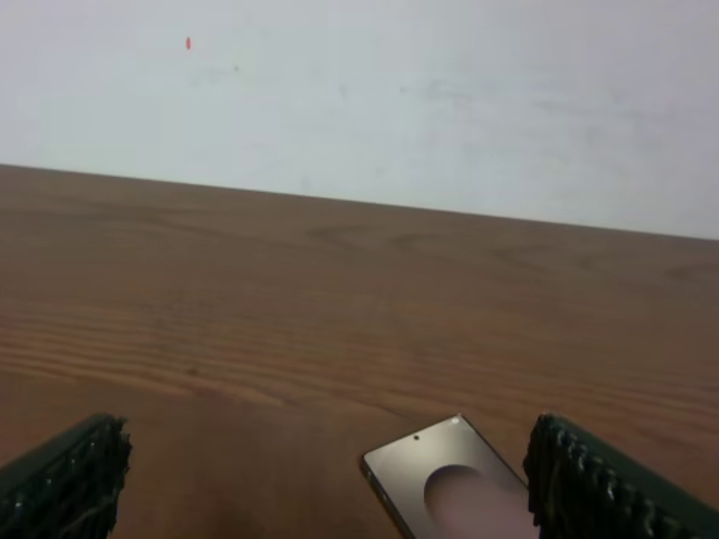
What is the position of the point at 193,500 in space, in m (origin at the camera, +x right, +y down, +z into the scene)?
(-0.090, 0.125, 0.257)

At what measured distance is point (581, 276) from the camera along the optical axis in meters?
0.522

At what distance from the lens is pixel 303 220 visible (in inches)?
22.05

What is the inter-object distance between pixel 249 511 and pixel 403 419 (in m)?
0.115

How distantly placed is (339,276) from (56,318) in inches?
9.53

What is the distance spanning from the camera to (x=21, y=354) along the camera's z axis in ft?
1.085

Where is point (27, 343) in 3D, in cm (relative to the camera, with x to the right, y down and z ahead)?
(-24.3, 5.4, 34.0)

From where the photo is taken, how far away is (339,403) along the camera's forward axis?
1.082 ft

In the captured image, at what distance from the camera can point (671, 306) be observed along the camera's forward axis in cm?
49.2

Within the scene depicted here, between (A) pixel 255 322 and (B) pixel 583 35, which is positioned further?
(B) pixel 583 35

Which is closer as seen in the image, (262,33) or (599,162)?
(262,33)

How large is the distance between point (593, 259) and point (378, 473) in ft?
1.314

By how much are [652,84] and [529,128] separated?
137mm

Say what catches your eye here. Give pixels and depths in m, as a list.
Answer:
- phone (444, 482): 0.277 m
- pale wall (372, 104): 0.574 m

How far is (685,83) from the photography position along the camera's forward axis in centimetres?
56.4

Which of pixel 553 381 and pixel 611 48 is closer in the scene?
pixel 553 381

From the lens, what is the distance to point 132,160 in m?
0.608

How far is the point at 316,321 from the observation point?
15.85 inches
